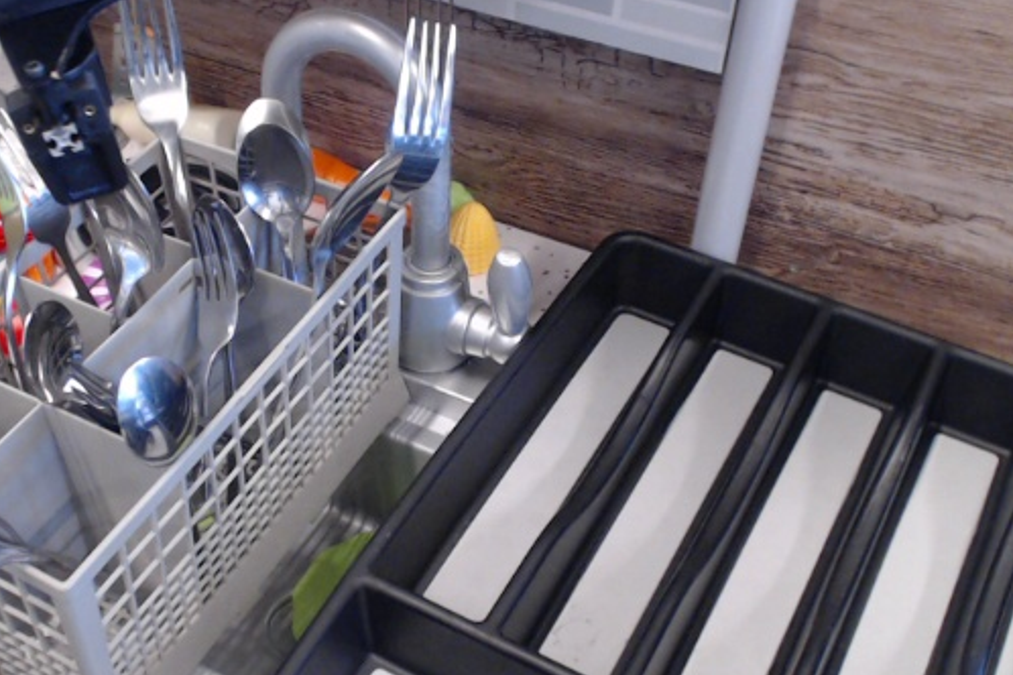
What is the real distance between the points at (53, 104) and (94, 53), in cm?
8.3
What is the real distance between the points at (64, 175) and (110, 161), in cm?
2.0
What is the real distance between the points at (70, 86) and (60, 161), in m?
0.03
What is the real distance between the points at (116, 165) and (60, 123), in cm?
3.4
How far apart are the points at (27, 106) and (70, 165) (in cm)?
3.5
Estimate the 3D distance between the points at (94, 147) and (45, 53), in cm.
4.4
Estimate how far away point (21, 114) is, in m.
0.40
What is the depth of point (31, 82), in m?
0.38
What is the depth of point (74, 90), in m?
0.40
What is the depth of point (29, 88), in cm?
37.8
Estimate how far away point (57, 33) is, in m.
0.39
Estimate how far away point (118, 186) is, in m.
0.43
